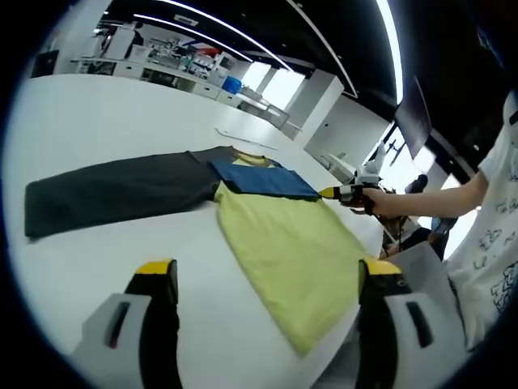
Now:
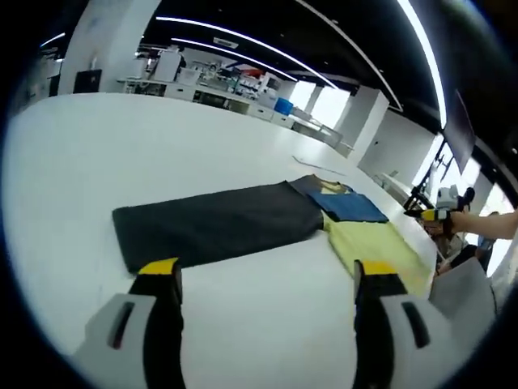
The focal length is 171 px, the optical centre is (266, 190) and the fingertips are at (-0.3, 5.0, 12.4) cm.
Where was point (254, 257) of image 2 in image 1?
[122, 226]
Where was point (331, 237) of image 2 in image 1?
[219, 208]
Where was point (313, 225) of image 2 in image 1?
[201, 195]
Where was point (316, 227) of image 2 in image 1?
[204, 197]
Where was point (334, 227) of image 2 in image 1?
[229, 198]
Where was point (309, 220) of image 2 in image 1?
[197, 189]
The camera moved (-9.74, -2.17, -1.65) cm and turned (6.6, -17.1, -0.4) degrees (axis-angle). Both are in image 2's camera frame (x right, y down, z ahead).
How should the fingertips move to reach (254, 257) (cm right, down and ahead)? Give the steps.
Same point in image 1: (122, 226)
Lens distortion: too large to triangulate
Depth ≈ 18.5 cm
Right of the camera ≈ -1.4 cm
Down from the camera ≈ 7.7 cm
Offset = (right, down, depth) - fingertips = (-1.4, 7.7, 18.5) - (-0.3, 5.0, 12.4) = (-1.1, 2.7, 6.1) cm
Between the fingers? no
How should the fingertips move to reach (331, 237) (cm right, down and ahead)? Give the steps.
Same point in image 1: (219, 208)
Lens distortion: too large to triangulate
Depth ≈ 26.4 cm
Right of the camera ≈ 10.9 cm
Down from the camera ≈ 7.9 cm
Offset = (right, down, depth) - fingertips = (10.9, 7.9, 26.4) - (-0.3, 5.0, 12.4) = (11.2, 2.9, 14.0) cm
Between the fingers? no
